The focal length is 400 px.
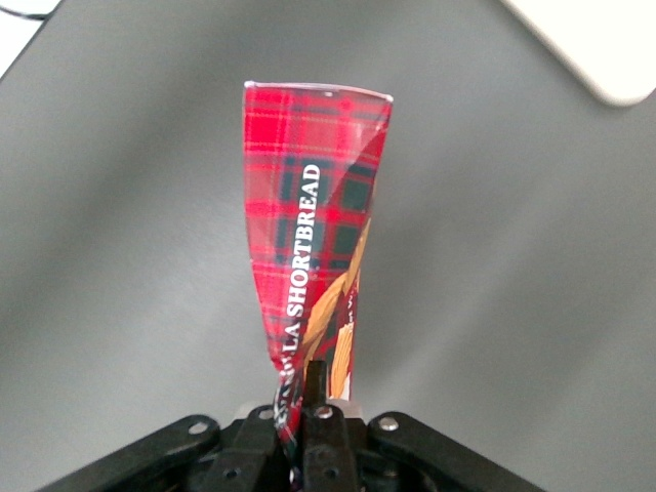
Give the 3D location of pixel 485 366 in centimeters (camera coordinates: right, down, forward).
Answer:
(14.4, 10.7, 36.8)

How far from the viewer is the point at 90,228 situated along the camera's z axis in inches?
12.84

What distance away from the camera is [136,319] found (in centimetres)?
33.6

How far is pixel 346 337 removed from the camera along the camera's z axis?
0.557ft

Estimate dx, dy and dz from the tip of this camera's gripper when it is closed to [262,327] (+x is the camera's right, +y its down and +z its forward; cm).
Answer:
(-4.7, 1.4, 18.3)

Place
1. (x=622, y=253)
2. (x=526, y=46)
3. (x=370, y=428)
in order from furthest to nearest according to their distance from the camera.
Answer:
(x=622, y=253) → (x=526, y=46) → (x=370, y=428)

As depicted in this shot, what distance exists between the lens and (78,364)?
1.100 feet

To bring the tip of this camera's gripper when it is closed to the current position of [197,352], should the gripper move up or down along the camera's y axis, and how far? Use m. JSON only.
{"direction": "down", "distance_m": 0.035}

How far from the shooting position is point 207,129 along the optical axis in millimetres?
327

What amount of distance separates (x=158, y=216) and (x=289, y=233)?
0.255 metres

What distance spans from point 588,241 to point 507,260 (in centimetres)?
8.0

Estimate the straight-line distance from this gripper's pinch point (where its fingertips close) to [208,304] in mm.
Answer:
199

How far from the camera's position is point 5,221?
1.049 ft

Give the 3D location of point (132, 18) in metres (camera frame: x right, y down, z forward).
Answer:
(-0.158, -0.185, 0.315)

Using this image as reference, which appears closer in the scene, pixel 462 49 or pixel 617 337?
pixel 462 49

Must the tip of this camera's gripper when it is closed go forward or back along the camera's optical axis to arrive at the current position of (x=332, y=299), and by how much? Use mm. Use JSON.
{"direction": "back", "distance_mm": 44}

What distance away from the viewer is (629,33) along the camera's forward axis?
344 millimetres

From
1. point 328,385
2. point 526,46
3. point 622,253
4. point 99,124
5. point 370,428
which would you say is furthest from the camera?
point 622,253

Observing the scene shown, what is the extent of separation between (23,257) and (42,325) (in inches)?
2.29

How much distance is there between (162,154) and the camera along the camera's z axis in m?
0.326

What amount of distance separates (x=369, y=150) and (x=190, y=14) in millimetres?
289

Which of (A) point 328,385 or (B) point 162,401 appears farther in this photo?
(B) point 162,401

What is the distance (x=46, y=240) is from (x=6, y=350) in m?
0.098

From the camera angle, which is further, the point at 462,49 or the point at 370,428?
the point at 462,49

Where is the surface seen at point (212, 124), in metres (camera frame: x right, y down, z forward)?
(-0.098, -0.105, 0.327)

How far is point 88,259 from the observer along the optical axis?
0.328 m

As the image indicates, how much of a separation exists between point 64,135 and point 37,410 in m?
0.232
